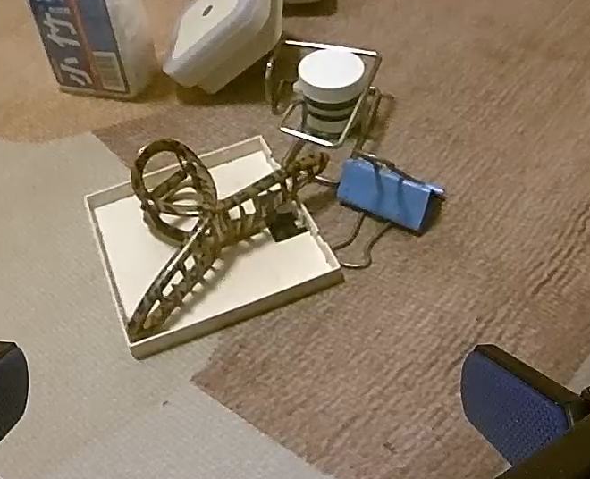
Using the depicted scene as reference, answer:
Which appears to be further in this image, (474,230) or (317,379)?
(474,230)

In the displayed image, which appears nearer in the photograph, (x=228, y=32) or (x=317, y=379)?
(x=317, y=379)

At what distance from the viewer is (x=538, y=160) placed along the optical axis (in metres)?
0.297

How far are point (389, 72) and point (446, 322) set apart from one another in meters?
0.154

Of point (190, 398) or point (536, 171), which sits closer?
point (190, 398)

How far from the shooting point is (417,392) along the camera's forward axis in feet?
0.759

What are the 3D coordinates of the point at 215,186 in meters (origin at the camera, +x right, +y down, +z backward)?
(-0.034, -0.023, -0.283)

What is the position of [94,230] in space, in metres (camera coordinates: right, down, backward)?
(-0.089, -0.004, -0.288)

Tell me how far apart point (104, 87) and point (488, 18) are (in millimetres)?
227

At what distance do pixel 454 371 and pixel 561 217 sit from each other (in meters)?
0.091

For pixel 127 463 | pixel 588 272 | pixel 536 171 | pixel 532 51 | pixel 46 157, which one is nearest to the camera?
pixel 127 463

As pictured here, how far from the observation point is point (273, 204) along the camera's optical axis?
28.7 cm

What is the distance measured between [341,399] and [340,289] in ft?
0.160

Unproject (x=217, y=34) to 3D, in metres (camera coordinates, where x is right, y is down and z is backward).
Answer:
(-0.036, -0.097, -0.306)

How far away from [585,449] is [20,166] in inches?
12.21

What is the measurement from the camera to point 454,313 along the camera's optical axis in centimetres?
25.1

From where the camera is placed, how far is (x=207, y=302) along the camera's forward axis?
26.3 cm

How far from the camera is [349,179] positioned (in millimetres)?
285

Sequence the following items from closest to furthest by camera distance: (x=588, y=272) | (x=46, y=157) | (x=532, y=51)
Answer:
(x=588, y=272), (x=46, y=157), (x=532, y=51)

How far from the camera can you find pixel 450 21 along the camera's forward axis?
1.224 ft

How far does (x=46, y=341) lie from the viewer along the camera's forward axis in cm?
25.7

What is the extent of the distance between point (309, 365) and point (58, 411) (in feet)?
0.316

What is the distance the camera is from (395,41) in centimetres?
36.3
